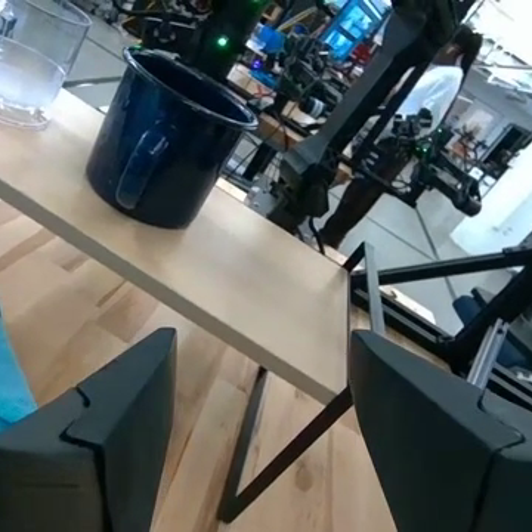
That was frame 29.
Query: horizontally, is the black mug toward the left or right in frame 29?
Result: left
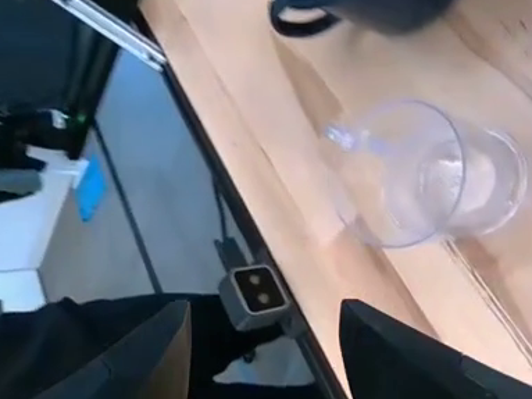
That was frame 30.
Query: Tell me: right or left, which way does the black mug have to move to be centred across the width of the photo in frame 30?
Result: left
